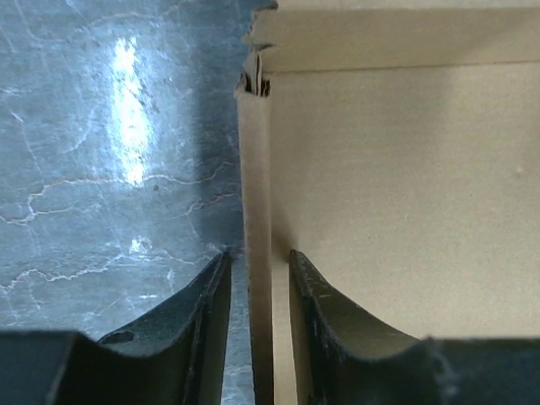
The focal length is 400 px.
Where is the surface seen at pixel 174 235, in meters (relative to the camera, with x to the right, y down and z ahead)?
(-0.036, 0.012, 0.147)

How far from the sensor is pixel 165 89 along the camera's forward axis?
12.8cm

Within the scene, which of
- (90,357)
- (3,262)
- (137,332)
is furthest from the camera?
(3,262)

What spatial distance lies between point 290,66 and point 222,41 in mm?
24

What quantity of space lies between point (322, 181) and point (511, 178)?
7.3cm

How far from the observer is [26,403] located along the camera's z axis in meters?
0.031

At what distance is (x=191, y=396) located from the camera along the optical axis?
7.6 centimetres

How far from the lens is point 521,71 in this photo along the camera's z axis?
13.9 cm

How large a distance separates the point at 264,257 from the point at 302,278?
1.3 cm

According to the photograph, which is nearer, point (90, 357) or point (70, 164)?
point (90, 357)

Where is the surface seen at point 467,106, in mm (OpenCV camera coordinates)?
(70, -34, 142)

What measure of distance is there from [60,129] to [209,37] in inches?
2.25

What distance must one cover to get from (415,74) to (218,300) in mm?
100

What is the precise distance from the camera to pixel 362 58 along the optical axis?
0.131m

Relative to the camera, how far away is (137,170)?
13.6cm

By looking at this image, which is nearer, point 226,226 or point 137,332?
point 137,332

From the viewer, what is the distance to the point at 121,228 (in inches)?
5.65

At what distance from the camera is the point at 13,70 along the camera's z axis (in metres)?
0.121

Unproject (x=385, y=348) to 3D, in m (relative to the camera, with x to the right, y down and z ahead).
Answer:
(0.020, 0.025, 0.067)

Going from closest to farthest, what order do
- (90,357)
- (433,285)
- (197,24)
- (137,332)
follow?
(90,357) → (137,332) → (197,24) → (433,285)

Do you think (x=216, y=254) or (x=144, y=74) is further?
(x=216, y=254)

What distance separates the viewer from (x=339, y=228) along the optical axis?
0.517 ft

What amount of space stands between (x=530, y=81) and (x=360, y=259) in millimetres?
88
